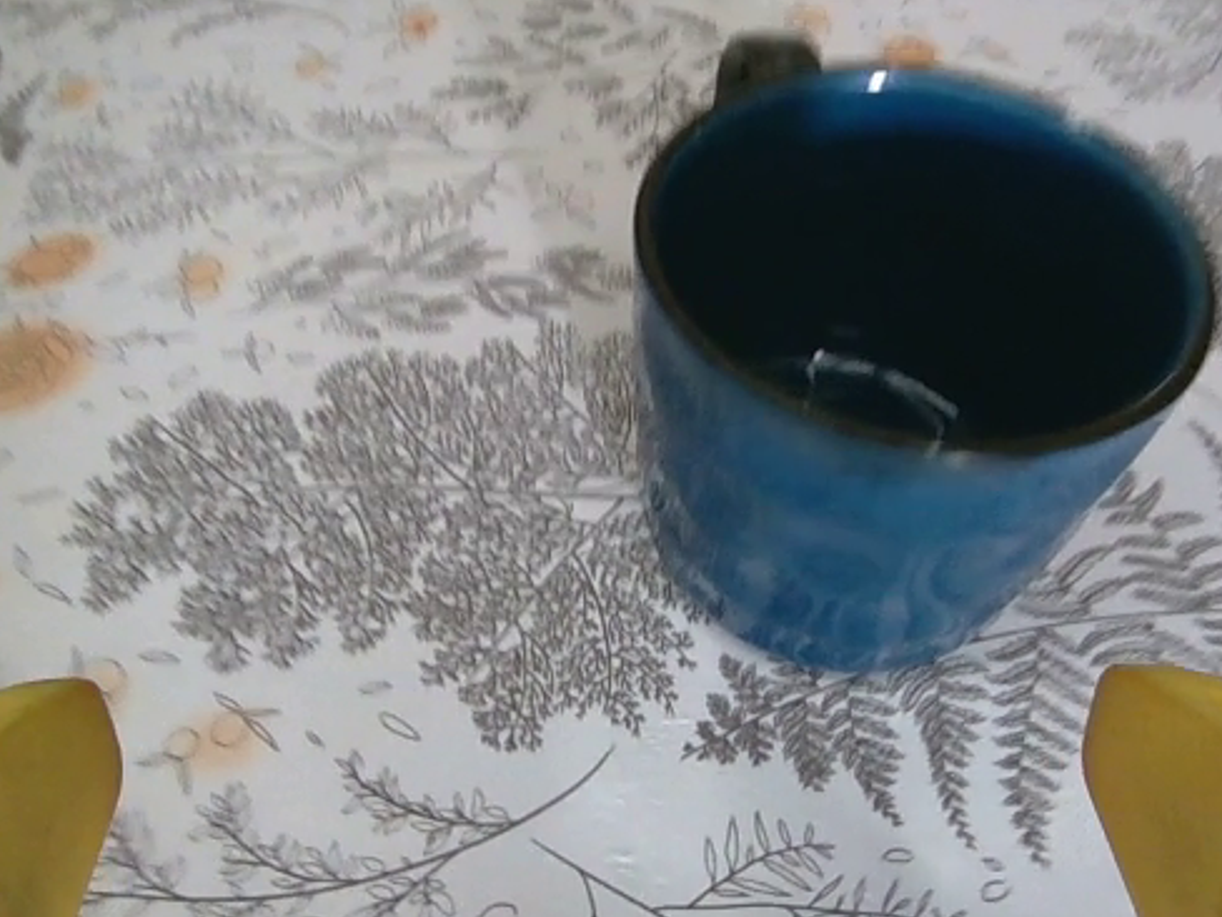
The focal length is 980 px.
**Question:** What does the blue mug measure across? [cm] A rough figure will do. Format: JSON
**Answer:** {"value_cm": 8}

**Question:** What's the depth of the blue mug in this frame? [cm] A rough figure will do. Format: JSON
**Answer:** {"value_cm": 21}

